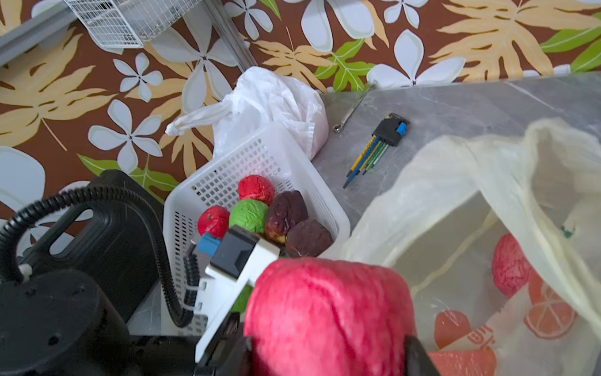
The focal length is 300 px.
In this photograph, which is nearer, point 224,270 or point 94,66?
point 224,270

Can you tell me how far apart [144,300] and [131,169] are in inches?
10.87

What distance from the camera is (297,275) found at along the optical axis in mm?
86

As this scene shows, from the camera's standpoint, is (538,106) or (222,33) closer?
(538,106)

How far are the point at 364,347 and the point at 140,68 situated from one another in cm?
78.4

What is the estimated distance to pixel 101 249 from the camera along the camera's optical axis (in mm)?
539

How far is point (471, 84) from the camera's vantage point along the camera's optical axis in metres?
0.55

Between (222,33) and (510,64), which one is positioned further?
(222,33)

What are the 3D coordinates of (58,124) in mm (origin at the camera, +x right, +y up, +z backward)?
(-456, 113, -603)

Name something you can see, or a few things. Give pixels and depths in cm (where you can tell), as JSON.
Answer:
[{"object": "pinkish-red apple", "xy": [329, 310], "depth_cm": 7.8}, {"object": "pale yellow plastic bag", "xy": [545, 177]}]

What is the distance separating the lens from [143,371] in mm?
229

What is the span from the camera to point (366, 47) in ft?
2.18

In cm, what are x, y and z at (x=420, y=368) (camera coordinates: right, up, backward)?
(2.9, -4.0, -6.9)

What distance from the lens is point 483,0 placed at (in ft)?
1.56

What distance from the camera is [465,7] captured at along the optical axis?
1.637 feet

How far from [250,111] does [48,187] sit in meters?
0.40

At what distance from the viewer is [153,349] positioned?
0.24m

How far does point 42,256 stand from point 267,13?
638 millimetres
